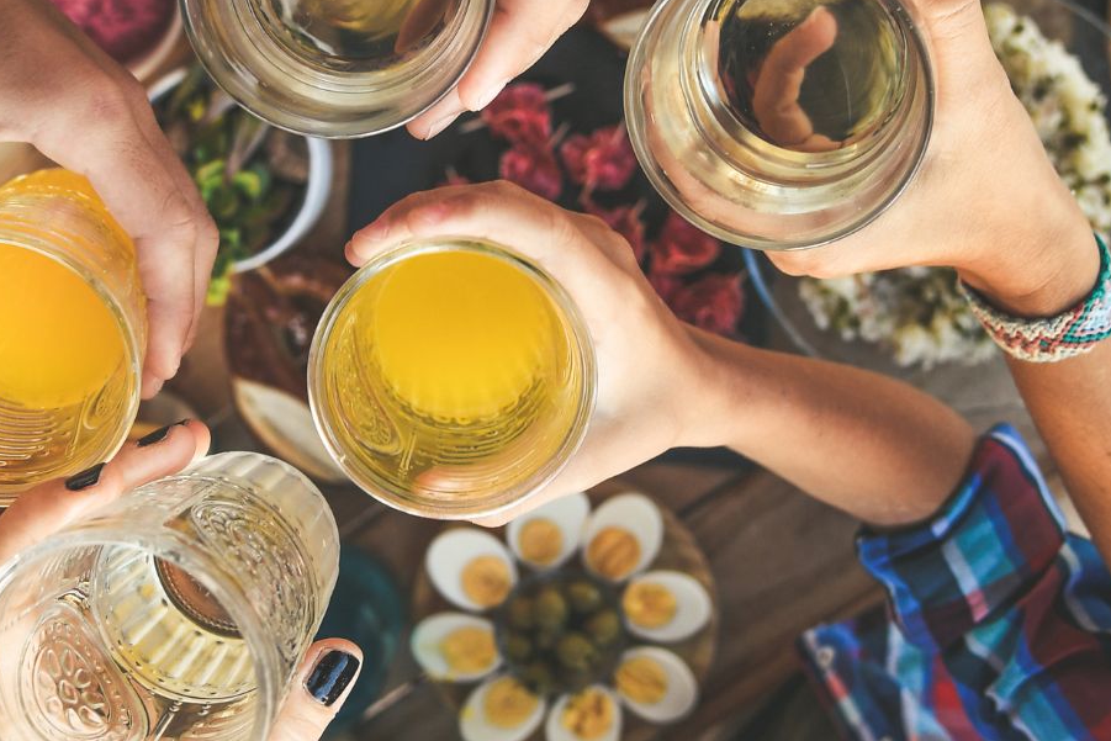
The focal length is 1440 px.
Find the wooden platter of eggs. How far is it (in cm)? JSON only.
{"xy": [565, 626], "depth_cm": 77.0}
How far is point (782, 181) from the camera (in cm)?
51.3
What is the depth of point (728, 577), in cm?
78.2
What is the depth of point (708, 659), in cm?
77.0
